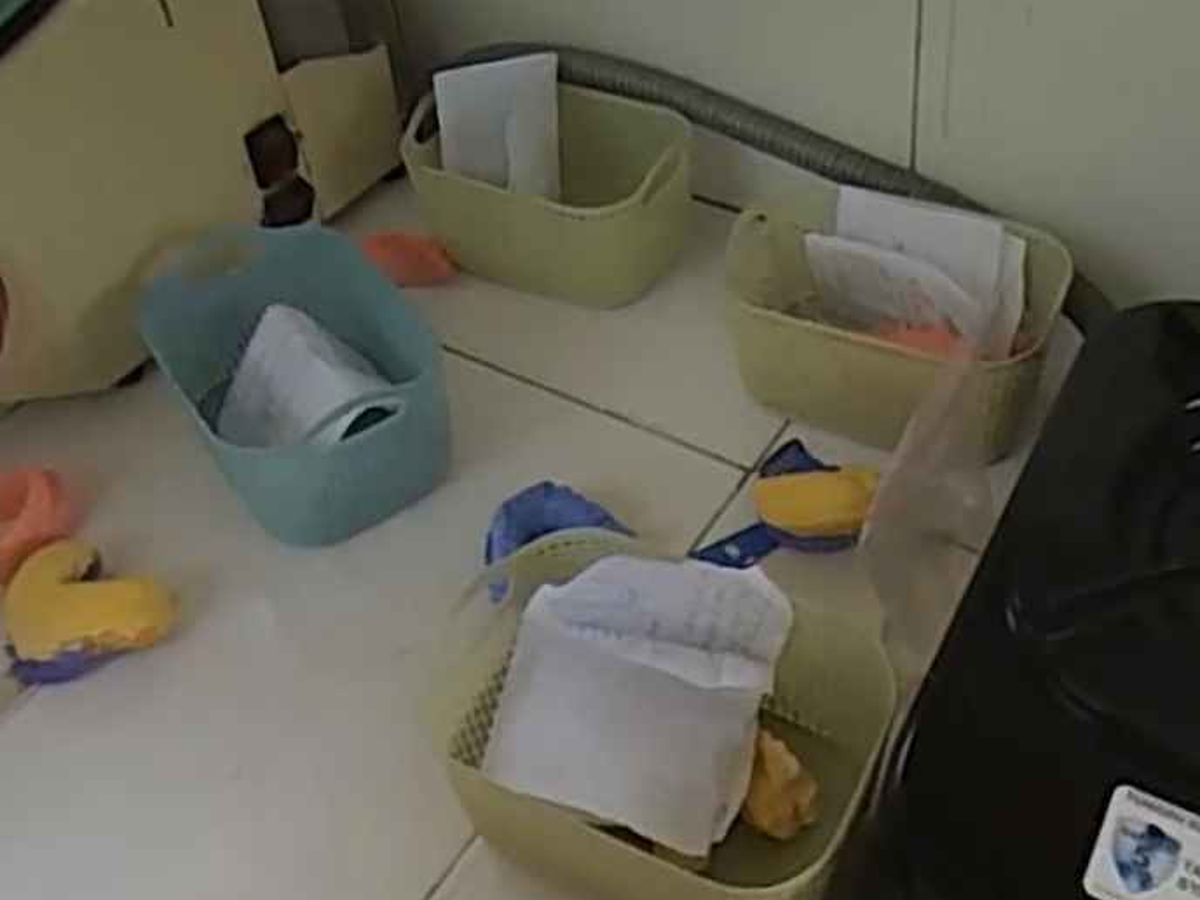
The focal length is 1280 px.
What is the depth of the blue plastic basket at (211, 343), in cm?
69.0
